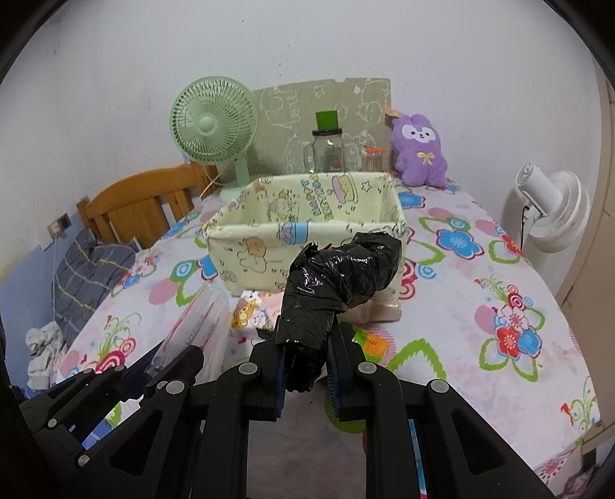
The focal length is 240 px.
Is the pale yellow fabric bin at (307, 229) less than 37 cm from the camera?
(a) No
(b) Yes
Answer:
(b) Yes
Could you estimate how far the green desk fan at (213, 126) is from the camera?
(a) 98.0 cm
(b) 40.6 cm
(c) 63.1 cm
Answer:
(b) 40.6 cm
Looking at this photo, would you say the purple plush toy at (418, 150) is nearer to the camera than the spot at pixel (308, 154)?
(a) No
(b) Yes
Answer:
(b) Yes
